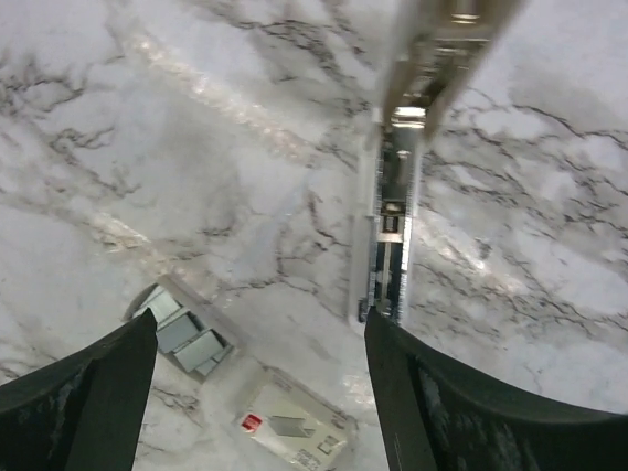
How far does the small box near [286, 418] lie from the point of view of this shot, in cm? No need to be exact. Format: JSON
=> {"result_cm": 22}
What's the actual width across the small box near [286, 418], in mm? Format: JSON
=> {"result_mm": 35}
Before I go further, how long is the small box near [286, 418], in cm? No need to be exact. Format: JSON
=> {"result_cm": 6}
